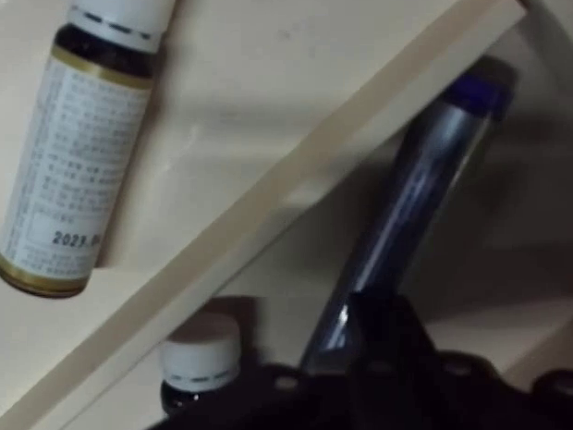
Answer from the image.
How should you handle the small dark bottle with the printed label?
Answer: Grip it gently around the body and keep it upright once lifted, as it may be breakable and contain liquid.
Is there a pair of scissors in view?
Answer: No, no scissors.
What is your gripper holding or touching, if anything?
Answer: Your black gripper is right at the lower end of a shiny, blue-ended marker-like object, but a firm grip isn't clear.
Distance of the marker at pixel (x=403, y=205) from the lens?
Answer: 16.6 centimeters.
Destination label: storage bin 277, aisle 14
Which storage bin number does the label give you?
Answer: Bin 277
